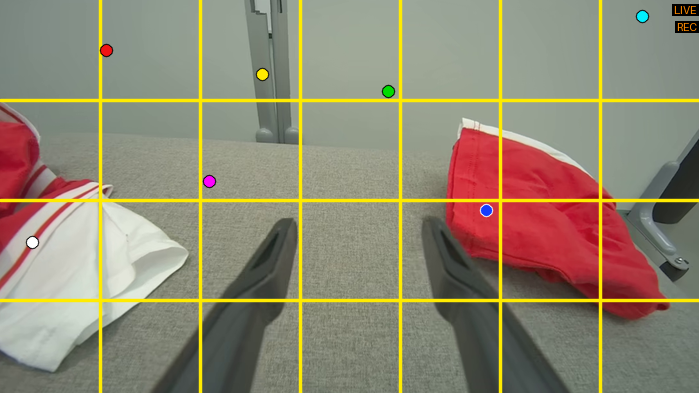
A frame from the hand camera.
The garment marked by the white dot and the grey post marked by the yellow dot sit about 19.9 in from each other.
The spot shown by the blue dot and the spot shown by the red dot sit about 28.5 in from each other.
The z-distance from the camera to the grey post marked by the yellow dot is 24.4 in.
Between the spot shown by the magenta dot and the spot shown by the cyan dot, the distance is 29.9 in.
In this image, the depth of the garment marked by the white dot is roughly 7.5 in.
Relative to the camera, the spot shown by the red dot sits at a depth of 23.2 in.
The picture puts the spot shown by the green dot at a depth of 25.2 in.
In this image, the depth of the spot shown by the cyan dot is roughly 21.4 in.
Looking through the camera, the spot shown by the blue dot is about 9.2 in away.
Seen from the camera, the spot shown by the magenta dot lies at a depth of 11.7 in.
